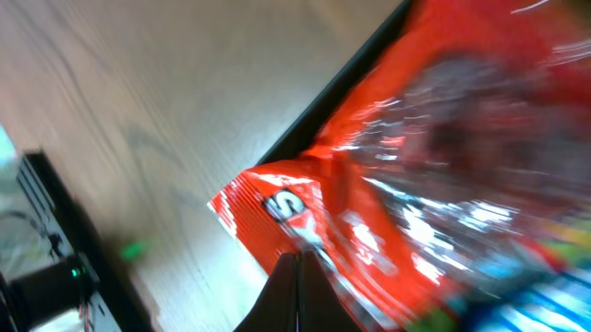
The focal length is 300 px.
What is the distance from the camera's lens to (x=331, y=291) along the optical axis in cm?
6.6

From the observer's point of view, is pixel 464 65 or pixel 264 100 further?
pixel 264 100

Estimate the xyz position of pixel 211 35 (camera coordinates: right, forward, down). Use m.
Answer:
(-0.071, 0.264, -0.114)

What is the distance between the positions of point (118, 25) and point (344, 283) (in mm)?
348

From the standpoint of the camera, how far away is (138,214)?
34.8 centimetres

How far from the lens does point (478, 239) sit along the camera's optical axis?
0.382 feet

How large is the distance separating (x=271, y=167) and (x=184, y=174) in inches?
7.36

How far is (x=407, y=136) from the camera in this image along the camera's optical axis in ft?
0.383

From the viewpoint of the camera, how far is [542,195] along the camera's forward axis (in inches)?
4.25

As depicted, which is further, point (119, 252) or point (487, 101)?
point (119, 252)

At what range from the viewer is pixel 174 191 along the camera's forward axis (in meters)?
0.314

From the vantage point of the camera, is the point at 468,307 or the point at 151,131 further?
the point at 151,131

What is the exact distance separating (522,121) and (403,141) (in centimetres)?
4.0

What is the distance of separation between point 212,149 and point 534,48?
24.1 centimetres

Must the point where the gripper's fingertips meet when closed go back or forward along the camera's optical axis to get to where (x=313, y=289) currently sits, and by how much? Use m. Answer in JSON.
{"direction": "back", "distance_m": 0.027}

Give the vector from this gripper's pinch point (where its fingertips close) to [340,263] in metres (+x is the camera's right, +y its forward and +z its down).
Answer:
(0.022, 0.044, 0.011)

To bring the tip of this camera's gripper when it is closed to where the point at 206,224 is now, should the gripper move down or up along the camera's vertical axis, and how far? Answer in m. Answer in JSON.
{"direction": "down", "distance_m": 0.025}

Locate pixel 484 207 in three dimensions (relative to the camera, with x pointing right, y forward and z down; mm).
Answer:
(73, 114, 16)

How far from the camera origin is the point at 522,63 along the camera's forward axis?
0.099m

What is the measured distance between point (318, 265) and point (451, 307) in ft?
0.454

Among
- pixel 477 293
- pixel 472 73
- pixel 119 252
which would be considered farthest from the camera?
pixel 119 252

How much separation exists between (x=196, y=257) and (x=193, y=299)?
0.050 m

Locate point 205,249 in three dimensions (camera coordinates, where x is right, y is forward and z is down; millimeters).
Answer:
(-89, 303, 86)

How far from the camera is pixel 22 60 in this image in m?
0.432

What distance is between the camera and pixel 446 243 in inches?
4.77

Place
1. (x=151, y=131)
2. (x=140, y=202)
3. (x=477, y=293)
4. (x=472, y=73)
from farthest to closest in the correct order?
(x=140, y=202), (x=151, y=131), (x=477, y=293), (x=472, y=73)

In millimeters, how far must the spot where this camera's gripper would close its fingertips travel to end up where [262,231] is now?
58
